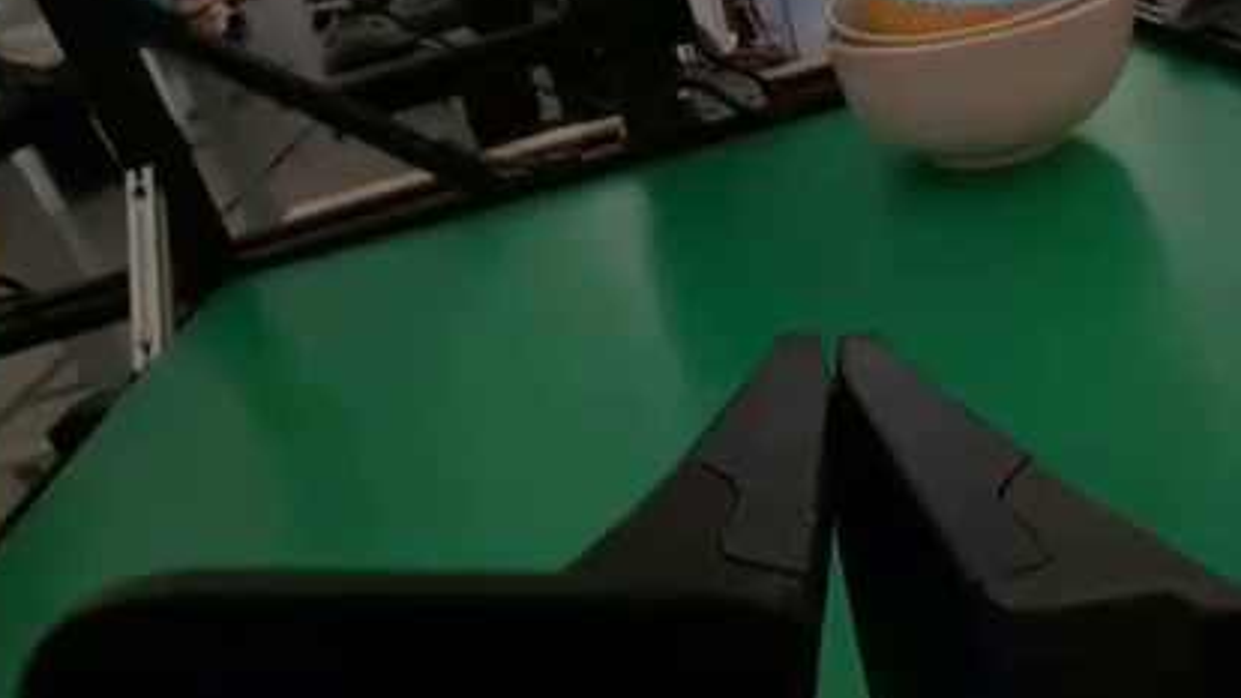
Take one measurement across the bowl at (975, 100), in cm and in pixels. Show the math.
Actual size ~ 14.8 cm
Edge pixels: (858, 117), (1125, 50)
Size in pixels = sqrt((1125 - 858)**2 + (117 - 50)**2) = 275 px
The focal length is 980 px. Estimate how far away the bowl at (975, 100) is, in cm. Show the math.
Distance = focal length * actual size / size in pixels = 980 * 14.8 / 275 = 52.7 cm
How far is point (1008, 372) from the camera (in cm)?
38.7
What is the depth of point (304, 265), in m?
0.723
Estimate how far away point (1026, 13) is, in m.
0.517
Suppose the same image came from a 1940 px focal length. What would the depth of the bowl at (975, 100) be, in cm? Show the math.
Distance = focal length * actual size / size in pixels = 1940 * 14.8 / 275 = 104.4 cm
